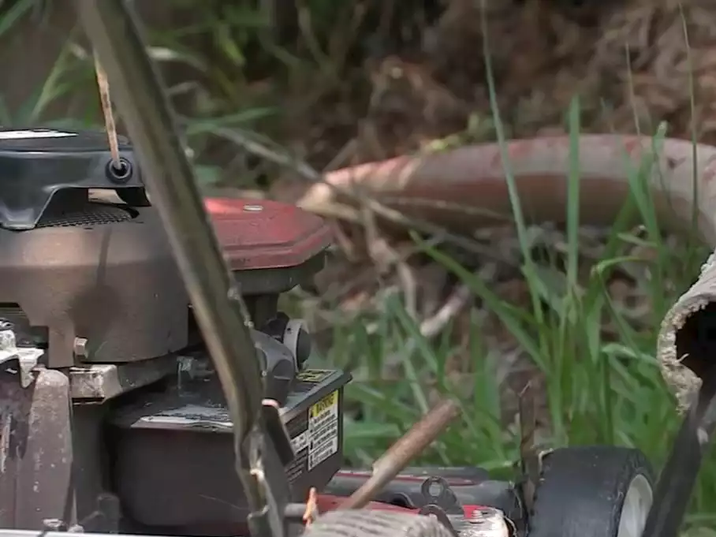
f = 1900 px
A straight line from the rusty metal rod at column 404, row 452 to the black rubber tire at column 580, row 506 would be 0.2 m long.
The z-distance from the camera to the rusty metal rod at column 404, row 452 is 1.3 m.
The distance of pixel column 296, row 412 from pixel column 182, row 236 is about 0.4 m.
Along the camera's viewing axis, the black rubber tire at column 580, row 506 is 1.5 m out.
In camera coordinates, pixel column 699, row 346 has a depth of 1.3 m.
The camera depth at pixel column 182, row 236 is 1.1 m.
